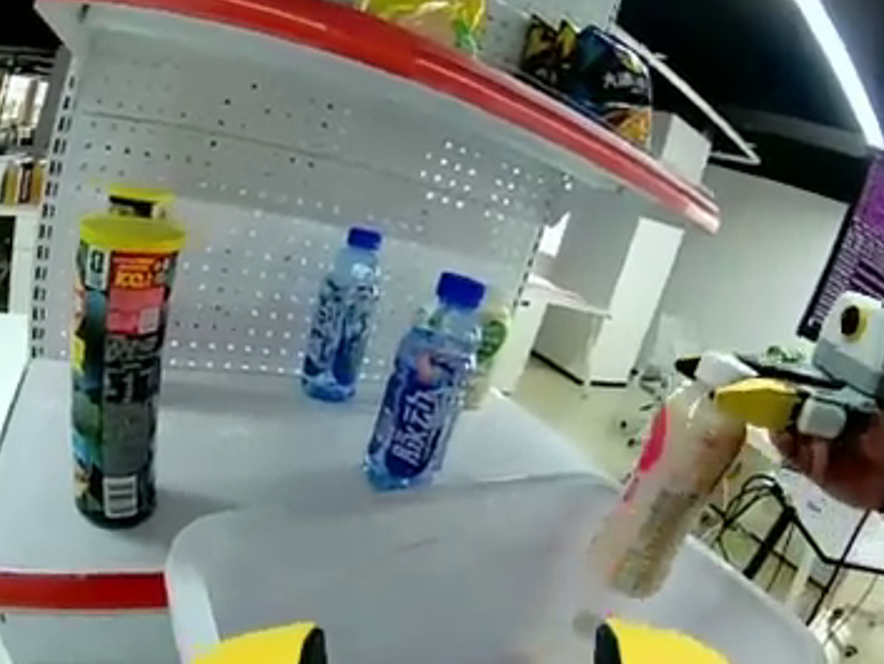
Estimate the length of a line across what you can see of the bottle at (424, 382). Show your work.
Physical size ≈ 6.2 cm
Opposite edges: (392, 372), (461, 395)
Apparent size = √((461 - 392)² + (395 - 372)²) = 73 px
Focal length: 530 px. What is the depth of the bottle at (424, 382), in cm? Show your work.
Distance = focal length × physical size / apparent size = 530 × 6.2 / 73 = 45.0 cm
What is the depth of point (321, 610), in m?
0.338
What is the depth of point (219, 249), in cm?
56.9
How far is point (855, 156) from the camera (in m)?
3.060
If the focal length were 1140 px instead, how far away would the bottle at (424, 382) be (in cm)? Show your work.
Distance = focal length × physical size / apparent size = 1140 × 6.2 / 73 = 96.8 cm
